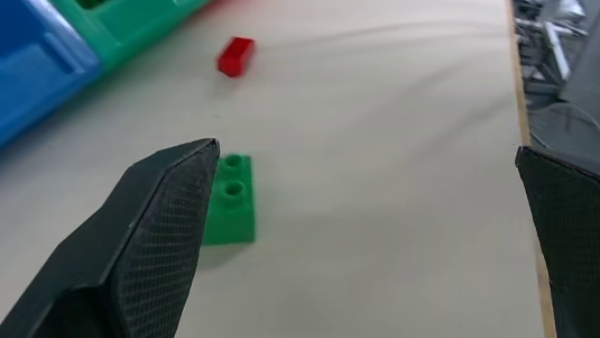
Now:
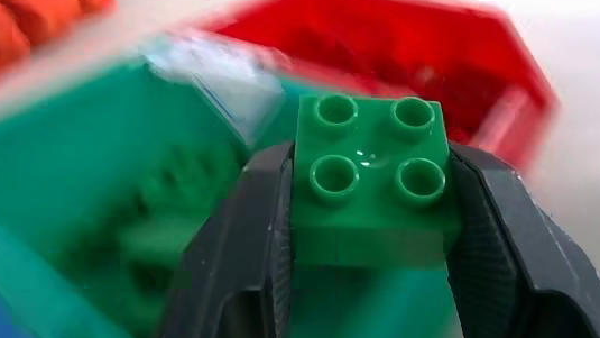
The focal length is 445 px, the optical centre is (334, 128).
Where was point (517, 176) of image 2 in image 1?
on the gripper
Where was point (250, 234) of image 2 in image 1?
on the gripper
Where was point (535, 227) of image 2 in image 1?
on the gripper
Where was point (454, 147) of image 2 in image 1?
on the gripper
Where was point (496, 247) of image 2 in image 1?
on the gripper
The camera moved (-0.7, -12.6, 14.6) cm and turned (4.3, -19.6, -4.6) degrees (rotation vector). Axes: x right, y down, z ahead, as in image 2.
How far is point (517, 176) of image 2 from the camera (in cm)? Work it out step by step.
Match in image 1: it moves with the camera, so can't triangulate
Depth by eye ≈ 7.6 cm
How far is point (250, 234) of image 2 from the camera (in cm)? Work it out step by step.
Match in image 1: it moves with the camera, so can't triangulate
Depth by eye ≈ 6.4 cm
